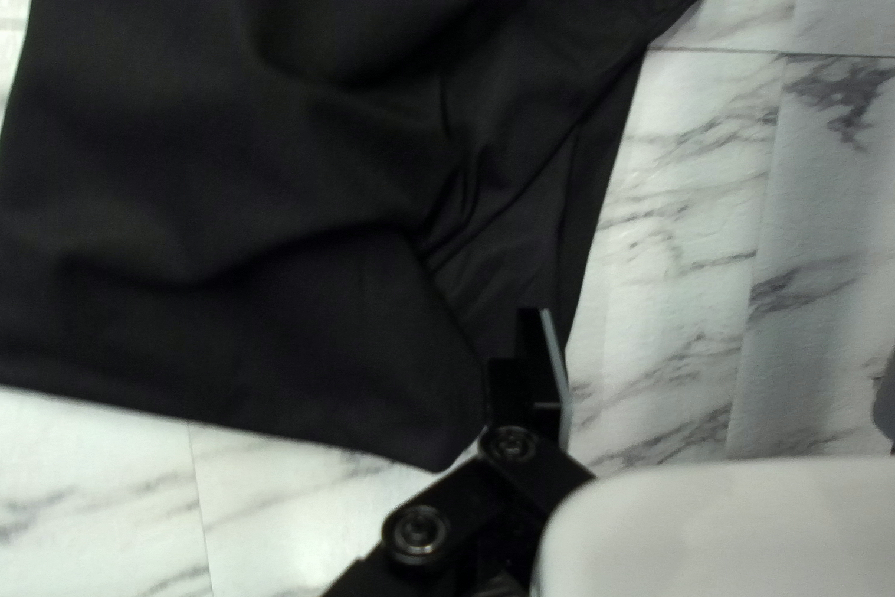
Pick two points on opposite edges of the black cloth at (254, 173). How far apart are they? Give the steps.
Real size ≈ 24.0 cm
Endpoints: (4, 123), (590, 240)
Size in pixels = √((590 - 4)² + (240 - 123)²) = 598 px
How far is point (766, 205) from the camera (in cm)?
34.4
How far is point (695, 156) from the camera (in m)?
0.320
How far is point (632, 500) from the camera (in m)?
0.076
